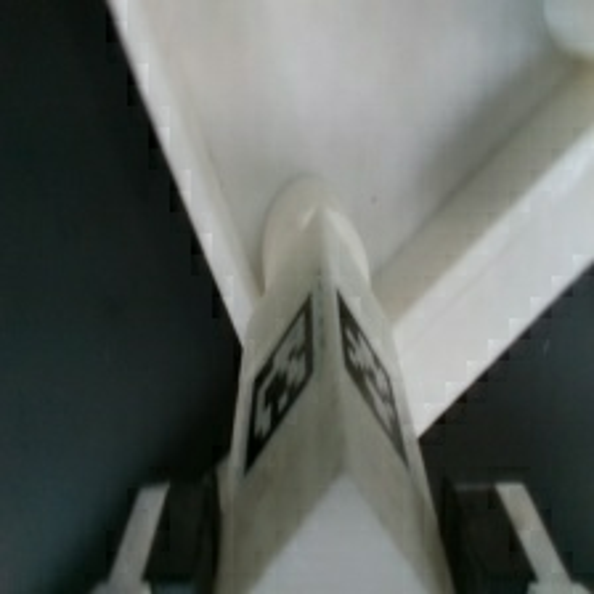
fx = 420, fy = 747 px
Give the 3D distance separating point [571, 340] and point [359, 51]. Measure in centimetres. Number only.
12.3

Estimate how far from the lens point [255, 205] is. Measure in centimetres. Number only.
15.1

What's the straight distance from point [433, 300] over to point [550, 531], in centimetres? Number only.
12.2

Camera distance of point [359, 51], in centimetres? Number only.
14.6

